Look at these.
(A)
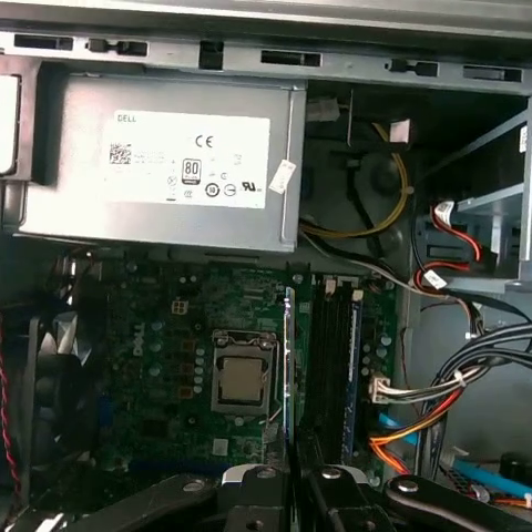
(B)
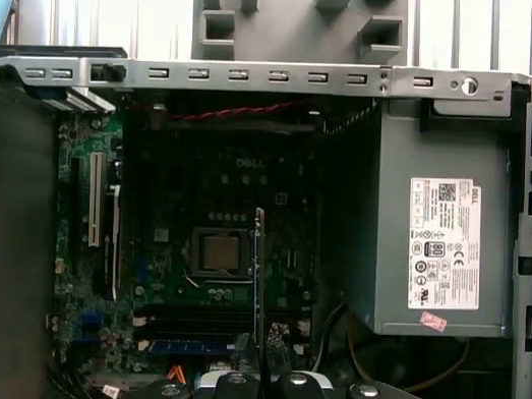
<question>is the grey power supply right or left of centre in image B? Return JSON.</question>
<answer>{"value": "right"}</answer>
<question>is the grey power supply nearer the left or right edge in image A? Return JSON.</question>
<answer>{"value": "left"}</answer>
